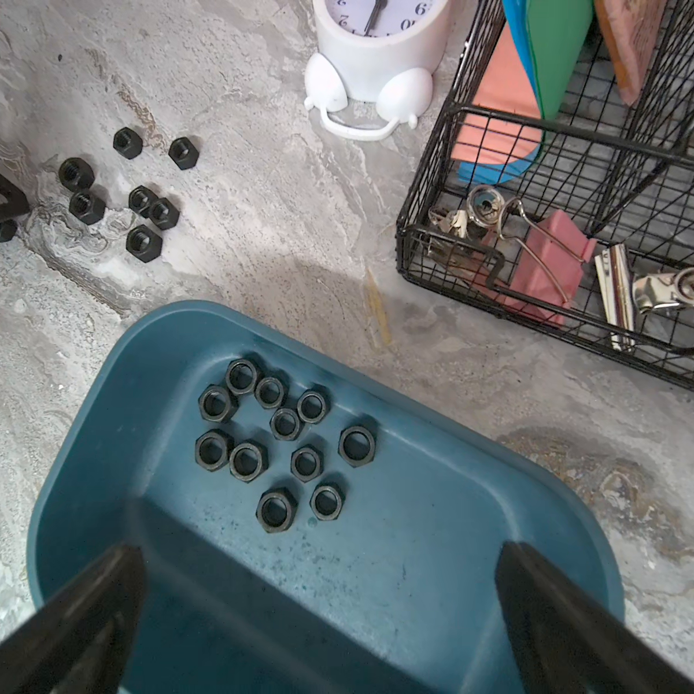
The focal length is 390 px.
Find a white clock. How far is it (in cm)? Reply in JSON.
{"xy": [377, 55], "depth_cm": 23.3}
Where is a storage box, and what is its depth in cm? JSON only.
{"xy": [439, 541], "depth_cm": 21.4}
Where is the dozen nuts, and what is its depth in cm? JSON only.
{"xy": [247, 462], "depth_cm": 23.4}
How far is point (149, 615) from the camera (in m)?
0.209
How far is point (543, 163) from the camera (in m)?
0.238
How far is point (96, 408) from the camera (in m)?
0.195
